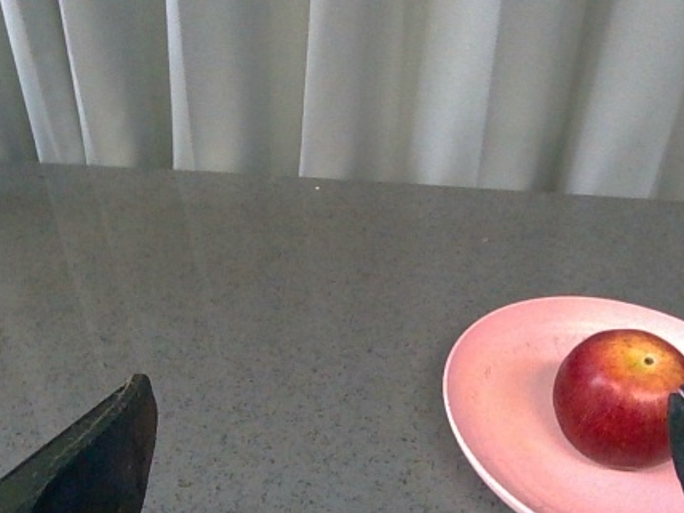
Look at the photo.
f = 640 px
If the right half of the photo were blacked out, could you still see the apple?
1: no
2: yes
1
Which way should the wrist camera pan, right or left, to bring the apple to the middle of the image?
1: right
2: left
1
